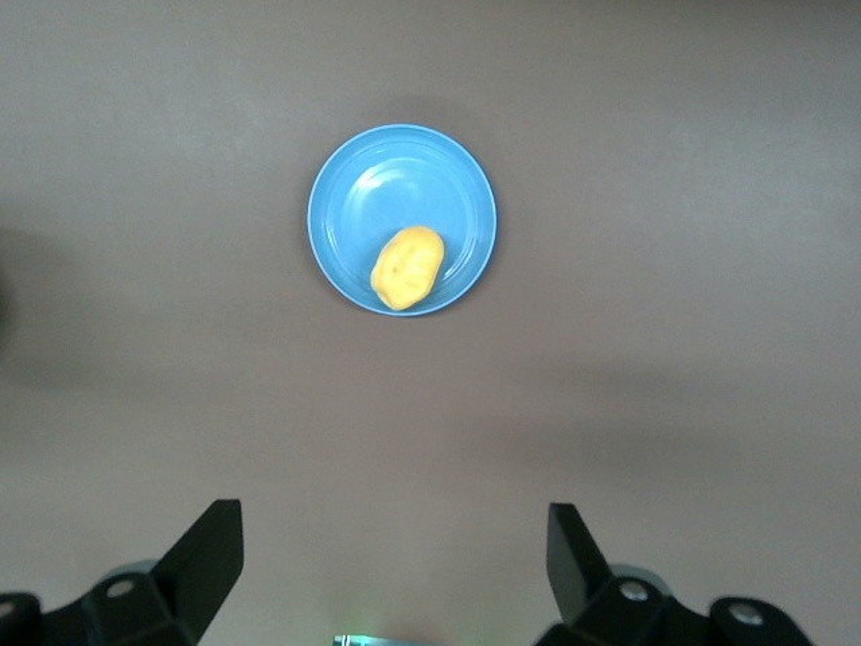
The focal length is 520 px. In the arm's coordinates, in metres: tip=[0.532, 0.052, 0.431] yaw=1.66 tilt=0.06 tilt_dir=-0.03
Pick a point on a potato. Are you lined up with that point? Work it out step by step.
Potato: pixel (405, 265)
Where the gripper would land: (423, 314)
Error right in the picture ≈ -0.016 m
Error up in the picture ≈ 0.055 m
Picture right, in the arm's axes = (cos(yaw), sin(yaw)) = (cos(1.66), sin(1.66)) = (-0.089, 0.996)
Picture up, in the arm's axes = (-sin(yaw), cos(yaw)) = (-0.996, -0.089)
Move = error right · picture right + error up · picture up = -0.016 · (-0.089, 0.996) + 0.055 · (-0.996, -0.089) = (-0.053, -0.021) m
Goal = tip + move = (0.532, 0.052) + (-0.053, -0.021) = (0.479, 0.031) m
Length of the move = √((-0.053)² + (-0.021)²) = 0.057 m
Lined up (within 0.02 m)? 0.057 ≥ 0.02, so no
